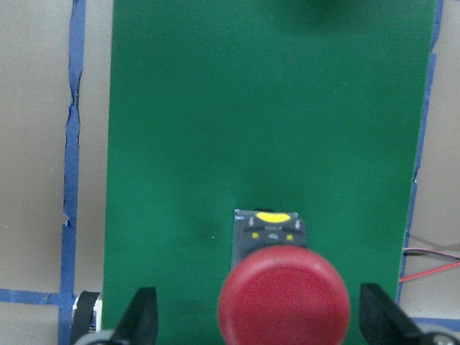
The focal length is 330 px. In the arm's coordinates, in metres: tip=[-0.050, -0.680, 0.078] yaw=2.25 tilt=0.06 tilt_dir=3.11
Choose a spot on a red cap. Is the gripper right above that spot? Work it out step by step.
Red cap: at (284, 296)
Where the gripper would land: (256, 292)
Error right in the image ≈ 0.009 m
Error up in the image ≈ 0.009 m
Image right, in the arm's axes = (cos(yaw), sin(yaw)) = (cos(2.25), sin(2.25)) = (-0.628, 0.778)
Image up, in the arm's axes = (-sin(yaw), cos(yaw)) = (-0.778, -0.628)
Move = error right × image right + error up × image up = 0.009 × (-0.628, 0.778) + 0.009 × (-0.778, -0.628) = (-0.013, 0.001) m
Target = tip + move = (-0.050, -0.680) + (-0.013, 0.001) = (-0.063, -0.679) m
Length of the move = √((-0.013)² + 0.001²) = 0.013 m
Lined up (within 0.02 m)? 0.013 < 0.02, so yes
